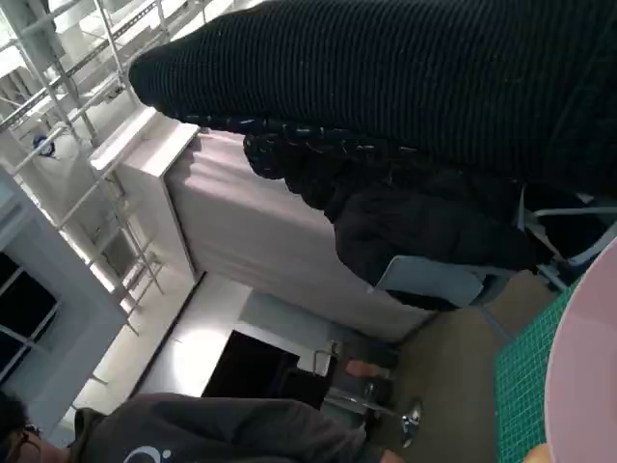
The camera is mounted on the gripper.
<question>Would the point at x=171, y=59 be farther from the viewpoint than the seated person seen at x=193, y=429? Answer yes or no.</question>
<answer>no</answer>
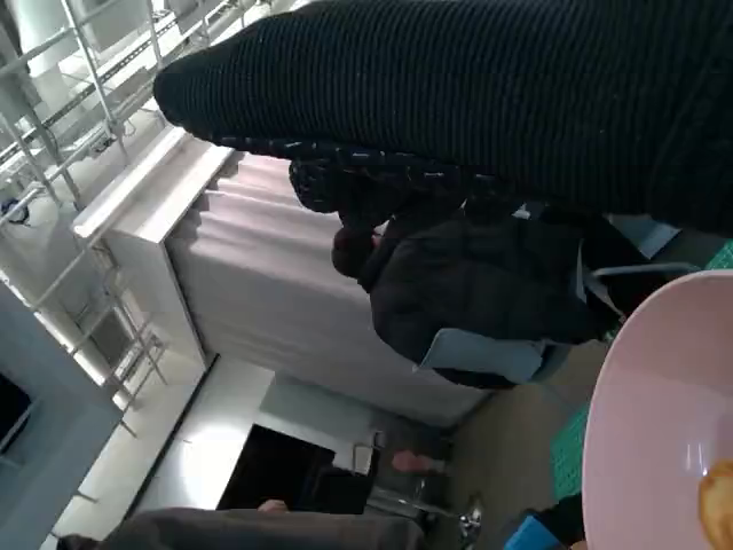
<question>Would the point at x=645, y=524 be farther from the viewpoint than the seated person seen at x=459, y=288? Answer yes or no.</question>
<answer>no</answer>
